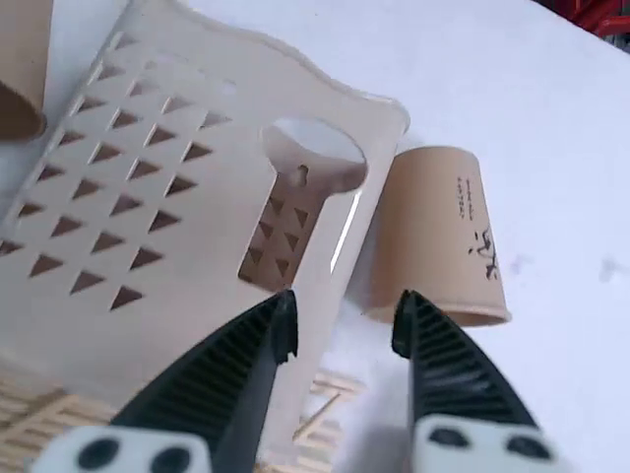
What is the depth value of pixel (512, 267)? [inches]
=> Pixel (512, 267) sits about 12.2 in away.
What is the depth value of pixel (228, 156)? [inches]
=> Pixel (228, 156) sits about 8.9 in away.
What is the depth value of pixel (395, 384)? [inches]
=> Pixel (395, 384) sits about 11.2 in away.
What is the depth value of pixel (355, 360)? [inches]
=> Pixel (355, 360) sits about 11.2 in away.
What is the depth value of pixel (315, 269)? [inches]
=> Pixel (315, 269) sits about 8.6 in away.
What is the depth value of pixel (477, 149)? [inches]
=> Pixel (477, 149) sits about 12.5 in away.
